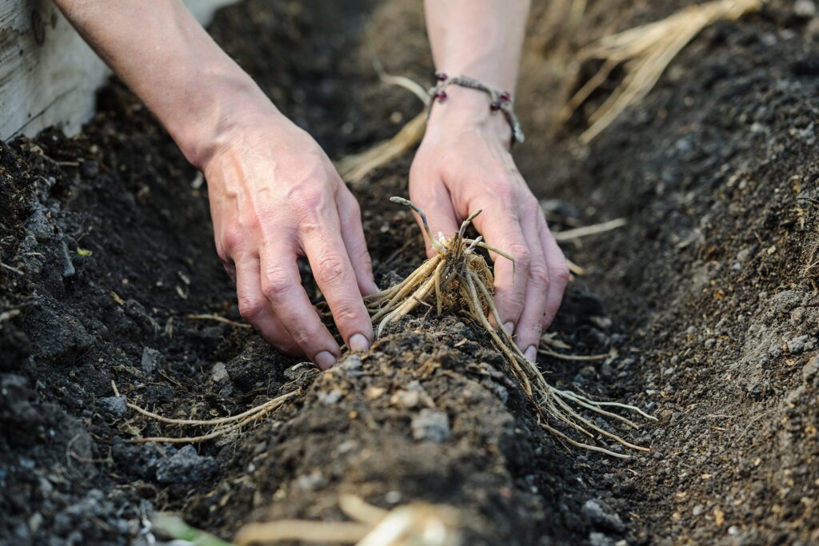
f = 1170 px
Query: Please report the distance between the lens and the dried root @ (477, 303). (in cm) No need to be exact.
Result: 66 centimeters
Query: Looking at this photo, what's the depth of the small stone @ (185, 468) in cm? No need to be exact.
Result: 60 centimeters
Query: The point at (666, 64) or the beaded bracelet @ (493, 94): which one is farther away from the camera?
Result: The point at (666, 64)
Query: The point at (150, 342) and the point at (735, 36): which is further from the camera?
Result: The point at (735, 36)
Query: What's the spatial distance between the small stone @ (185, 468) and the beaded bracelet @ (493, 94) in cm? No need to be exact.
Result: 34 centimeters
